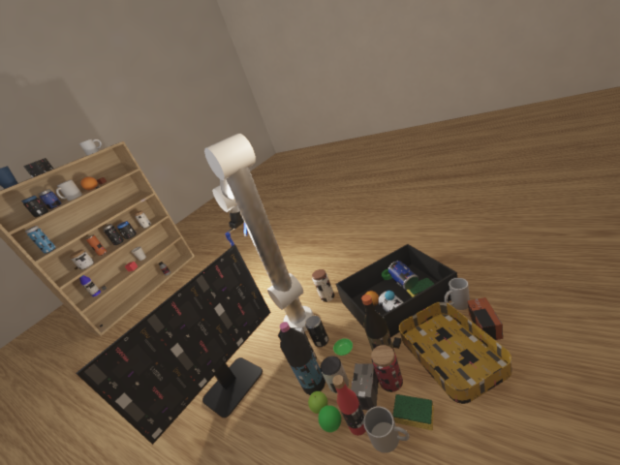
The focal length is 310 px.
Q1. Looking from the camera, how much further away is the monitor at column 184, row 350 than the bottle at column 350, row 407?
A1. approx. 197 mm

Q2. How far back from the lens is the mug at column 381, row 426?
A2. approx. 928 mm

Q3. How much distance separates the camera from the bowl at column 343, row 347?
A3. approx. 1219 mm

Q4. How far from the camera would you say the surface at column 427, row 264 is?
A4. approx. 1368 mm

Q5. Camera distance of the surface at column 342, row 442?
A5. approx. 930 mm

